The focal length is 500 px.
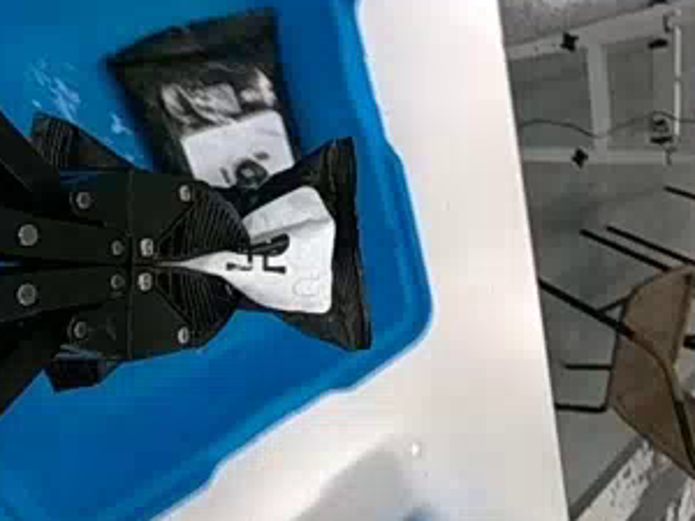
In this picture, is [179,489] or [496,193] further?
[496,193]

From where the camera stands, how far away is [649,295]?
1320 mm

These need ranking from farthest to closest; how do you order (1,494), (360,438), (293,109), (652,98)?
(652,98), (360,438), (293,109), (1,494)

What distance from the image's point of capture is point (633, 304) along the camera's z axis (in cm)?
126.5

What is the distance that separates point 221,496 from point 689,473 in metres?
1.365

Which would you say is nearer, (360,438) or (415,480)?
(360,438)

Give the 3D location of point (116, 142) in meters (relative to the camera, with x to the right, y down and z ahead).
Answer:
(-0.120, -0.062, 0.278)

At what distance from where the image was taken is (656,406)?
139.9 cm

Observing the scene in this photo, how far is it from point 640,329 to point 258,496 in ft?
4.412

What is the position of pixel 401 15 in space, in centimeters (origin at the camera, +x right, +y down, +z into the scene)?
(4.0, -17.7, 35.9)

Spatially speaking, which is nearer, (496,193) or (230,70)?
(230,70)

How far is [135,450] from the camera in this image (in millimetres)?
279

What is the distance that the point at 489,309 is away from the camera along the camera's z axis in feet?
1.551

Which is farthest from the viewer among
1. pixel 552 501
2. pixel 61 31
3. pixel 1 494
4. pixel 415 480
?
pixel 552 501

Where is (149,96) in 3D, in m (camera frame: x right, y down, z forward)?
(-0.099, -0.083, 0.265)

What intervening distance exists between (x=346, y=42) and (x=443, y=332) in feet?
0.879

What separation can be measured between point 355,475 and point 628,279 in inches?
81.70

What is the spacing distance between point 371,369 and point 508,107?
0.272 meters

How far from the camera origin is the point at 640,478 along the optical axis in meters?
2.569

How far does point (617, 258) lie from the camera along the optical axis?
6.586 feet

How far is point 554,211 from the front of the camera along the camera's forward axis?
1.717 metres

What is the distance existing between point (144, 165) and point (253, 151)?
0.191 ft

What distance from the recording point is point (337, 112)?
28.9 centimetres
